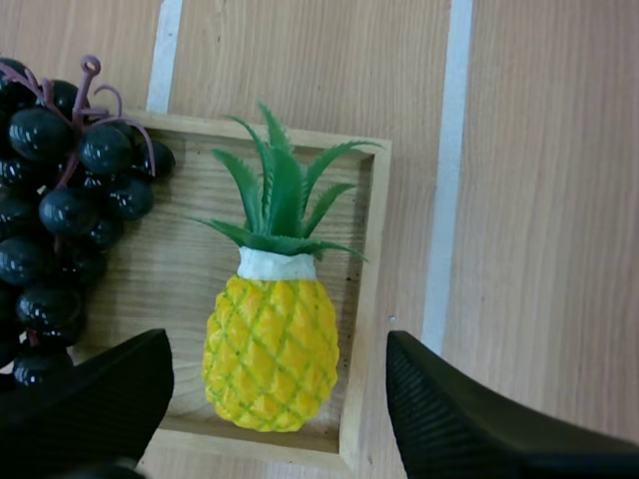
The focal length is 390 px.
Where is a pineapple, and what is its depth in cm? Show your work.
Location: (270, 370)
Edge pixels: (274, 116), (290, 431)
Size in the image = sqrt((290 - 274)^2 + (431 - 116)^2) = 315 px
Physical size ≈ 12.2 cm
Depth = focal length * physical size / size in the image = 390 * 12.2 / 315 = 15.1 cm
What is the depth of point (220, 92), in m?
0.215
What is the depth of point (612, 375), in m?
0.204
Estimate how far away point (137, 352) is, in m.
0.097
